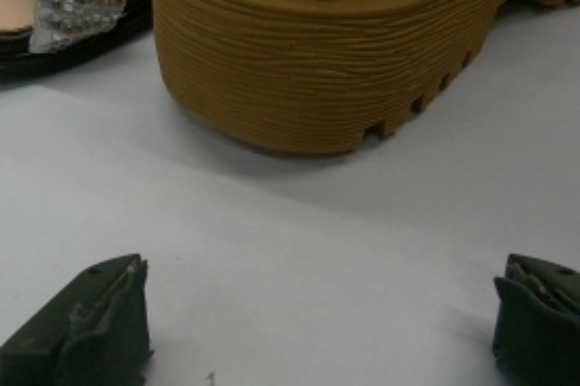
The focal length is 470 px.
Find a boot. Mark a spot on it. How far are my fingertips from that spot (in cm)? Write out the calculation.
Where the fingertips would meet: pixel (317, 282), depth ≈ 11.2 cm
Boot: pixel (320, 65), depth ≈ 11.2 cm
Forward = object depth - fingertip depth = 11.2 - 11.2 = 0.0 cm
Right of the fingertips ≈ 0.1 cm
Down from the fingertips ≈ -5.3 cm
Straight-line distance = √(forward² + right² + down²) = √(0.0² + 0.1² + (-5.3)²) = 5.3 cm
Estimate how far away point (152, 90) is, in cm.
16.1
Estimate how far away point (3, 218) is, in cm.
12.7
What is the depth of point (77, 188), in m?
0.134
